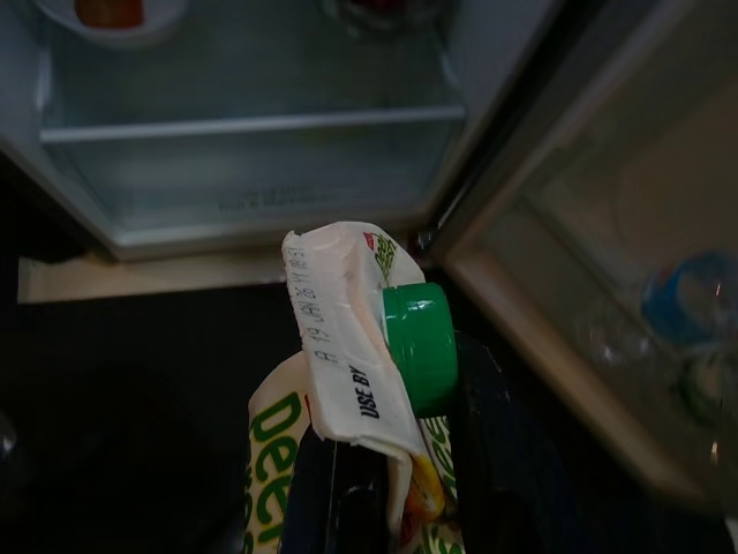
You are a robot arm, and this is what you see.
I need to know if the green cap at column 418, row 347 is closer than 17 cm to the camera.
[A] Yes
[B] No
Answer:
[A] Yes
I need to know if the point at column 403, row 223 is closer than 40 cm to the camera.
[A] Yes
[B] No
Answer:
[B] No
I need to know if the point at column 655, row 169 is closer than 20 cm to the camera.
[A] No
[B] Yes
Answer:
[A] No
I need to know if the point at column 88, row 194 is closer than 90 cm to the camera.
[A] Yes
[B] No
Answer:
[A] Yes
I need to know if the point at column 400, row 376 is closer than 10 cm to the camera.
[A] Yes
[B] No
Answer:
[A] Yes
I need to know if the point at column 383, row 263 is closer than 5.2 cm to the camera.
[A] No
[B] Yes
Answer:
[A] No
